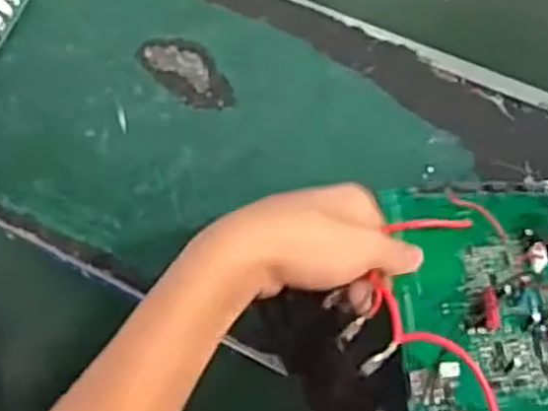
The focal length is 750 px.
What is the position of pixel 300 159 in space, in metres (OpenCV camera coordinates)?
(0.023, -0.037, 0.599)

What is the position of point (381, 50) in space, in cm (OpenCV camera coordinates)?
(9.2, -13.1, 62.9)

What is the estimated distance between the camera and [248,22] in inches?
26.35

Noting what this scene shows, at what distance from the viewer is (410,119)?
0.593 m

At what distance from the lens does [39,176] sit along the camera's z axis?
63.5 centimetres

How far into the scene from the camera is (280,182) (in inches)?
23.41

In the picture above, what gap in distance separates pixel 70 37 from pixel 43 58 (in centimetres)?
2.9

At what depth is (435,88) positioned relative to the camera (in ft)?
1.986

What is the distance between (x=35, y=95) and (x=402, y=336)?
1.362ft

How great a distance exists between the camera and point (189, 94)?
64.4 centimetres

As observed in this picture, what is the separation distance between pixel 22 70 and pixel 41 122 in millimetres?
58

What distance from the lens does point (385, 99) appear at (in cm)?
60.5

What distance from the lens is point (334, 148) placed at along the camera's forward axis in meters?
0.596

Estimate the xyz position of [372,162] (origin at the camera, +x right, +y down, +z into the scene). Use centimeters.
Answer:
(7.8, -3.4, 58.2)

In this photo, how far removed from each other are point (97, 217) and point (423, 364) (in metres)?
0.299

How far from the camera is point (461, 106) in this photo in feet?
1.958

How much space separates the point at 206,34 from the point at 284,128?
0.122 m

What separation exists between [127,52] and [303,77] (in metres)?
0.155
